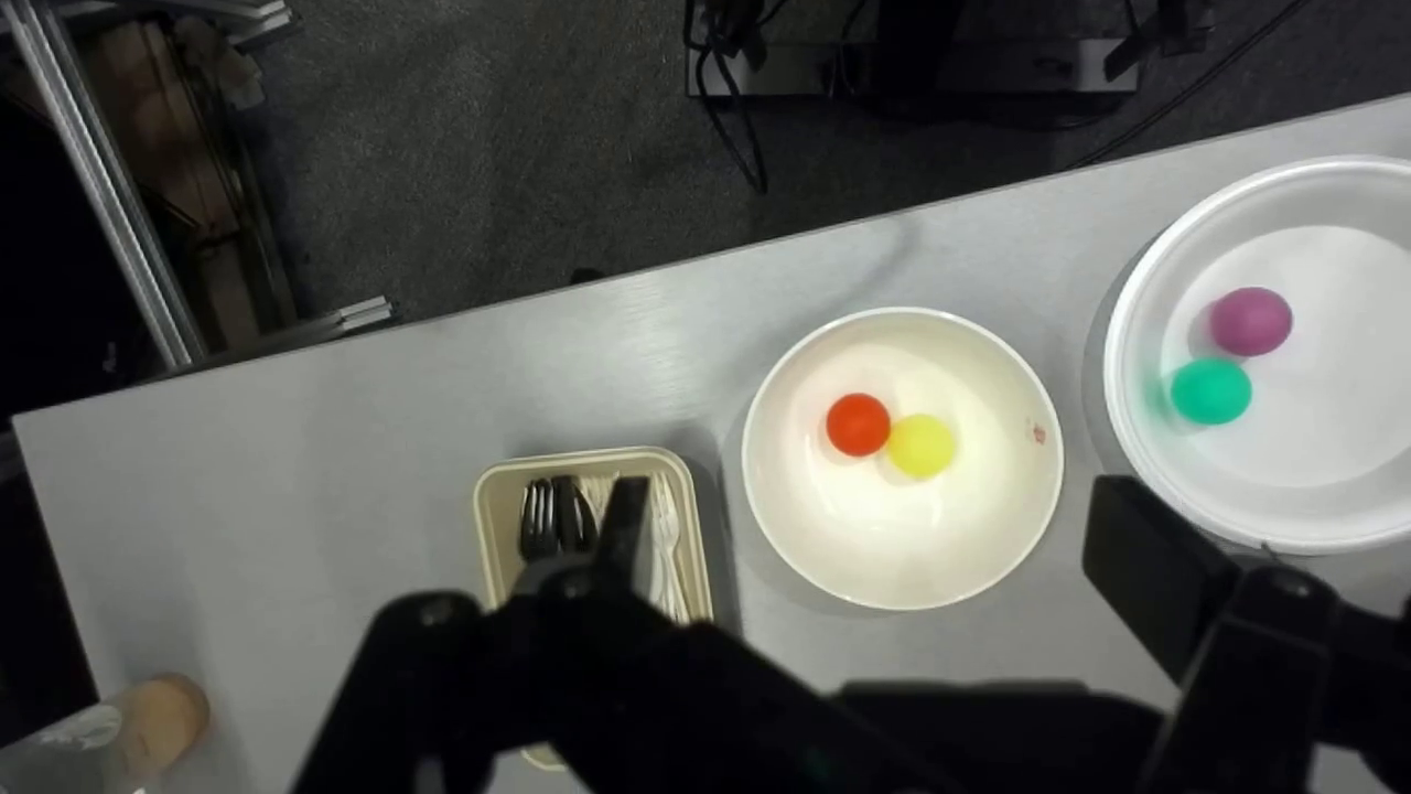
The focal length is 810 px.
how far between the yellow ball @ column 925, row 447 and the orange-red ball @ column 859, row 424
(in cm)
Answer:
approx. 4.2 cm
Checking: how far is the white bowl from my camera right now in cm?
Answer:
approx. 50.4 cm
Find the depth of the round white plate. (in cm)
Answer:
approx. 47.8 cm
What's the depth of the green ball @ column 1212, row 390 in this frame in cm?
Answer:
approx. 46.4 cm
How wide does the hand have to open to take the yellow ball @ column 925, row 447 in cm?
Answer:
approx. 4.0 cm
